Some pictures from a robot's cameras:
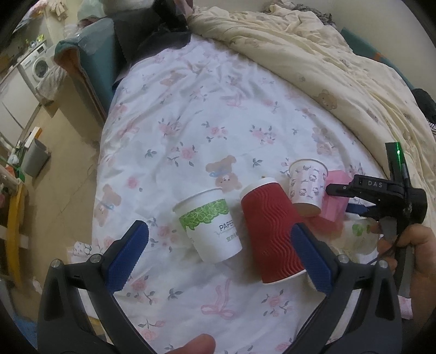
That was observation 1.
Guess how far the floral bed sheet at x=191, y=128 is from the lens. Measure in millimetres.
Approx. 299mm.
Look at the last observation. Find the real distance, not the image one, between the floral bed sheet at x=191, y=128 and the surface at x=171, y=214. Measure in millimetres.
Approx. 159mm.
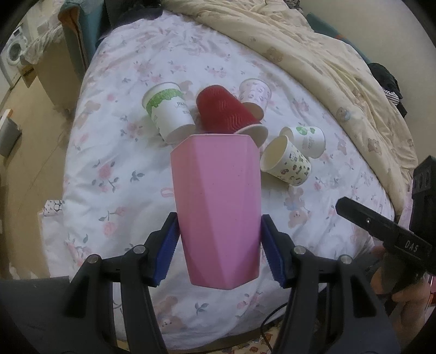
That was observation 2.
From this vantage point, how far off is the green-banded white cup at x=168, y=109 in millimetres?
Approx. 217mm.
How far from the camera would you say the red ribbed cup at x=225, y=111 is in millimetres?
Approx. 228mm.
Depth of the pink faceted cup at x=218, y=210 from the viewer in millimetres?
Approx. 91mm.
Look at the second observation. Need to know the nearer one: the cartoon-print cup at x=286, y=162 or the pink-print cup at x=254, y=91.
The cartoon-print cup.
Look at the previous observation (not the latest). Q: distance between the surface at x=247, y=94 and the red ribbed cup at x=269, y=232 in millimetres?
Approx. 315mm.
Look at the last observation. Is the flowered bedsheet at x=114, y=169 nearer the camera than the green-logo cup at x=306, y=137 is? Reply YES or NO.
YES.
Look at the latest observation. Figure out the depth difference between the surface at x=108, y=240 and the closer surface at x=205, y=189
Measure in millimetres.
Approx. 78mm.
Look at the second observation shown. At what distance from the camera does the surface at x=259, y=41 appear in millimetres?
Approx. 404mm.
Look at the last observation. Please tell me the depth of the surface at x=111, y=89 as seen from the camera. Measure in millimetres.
Approx. 251mm.
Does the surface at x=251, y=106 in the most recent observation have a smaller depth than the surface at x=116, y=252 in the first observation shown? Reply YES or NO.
NO.
